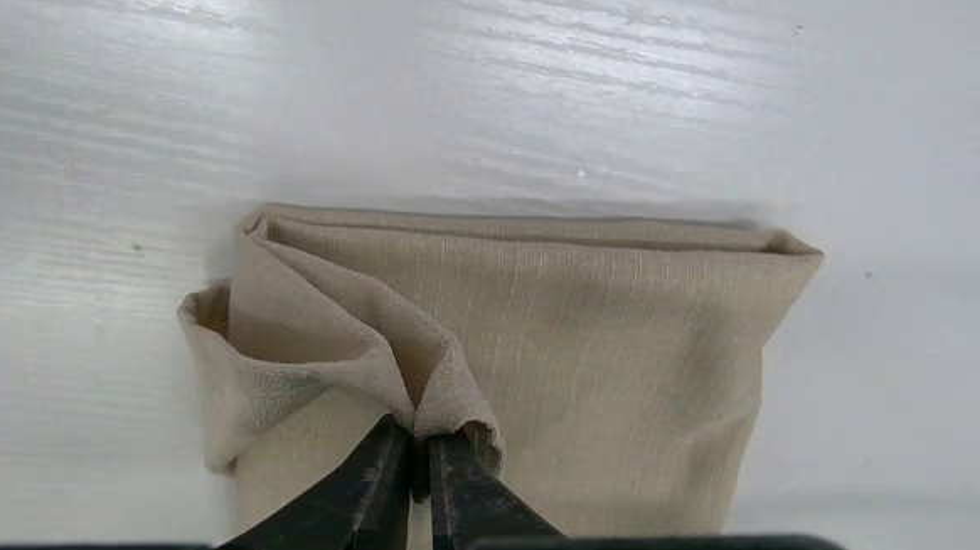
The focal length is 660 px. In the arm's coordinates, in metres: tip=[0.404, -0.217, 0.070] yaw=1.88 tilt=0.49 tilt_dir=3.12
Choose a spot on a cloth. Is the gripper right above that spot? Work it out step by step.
Cloth: pixel (593, 347)
Spot straight below the gripper: (413, 404)
Gap right in the picture ~ 0.059 m
Gap up in the picture ~ -0.004 m
Picture right, in the arm's axes = (cos(yaw), sin(yaw)) = (cos(1.88), sin(1.88)) = (-0.304, 0.953)
Picture up, in the arm's axes = (-sin(yaw), cos(yaw)) = (-0.953, -0.304)
Move = gap right * picture right + gap up * picture up = 0.059 * (-0.304, 0.953) + (-0.004) * (-0.953, -0.304) = (-0.014, 0.057) m
New position = tip + move = (0.404, -0.217) + (-0.014, 0.057) = (0.390, -0.160) m
Distance to move = sqrt((-0.014)**2 + 0.057**2) = 0.059 m
Lined up (within 0.02 m)? 0.059 >= 0.02, so no
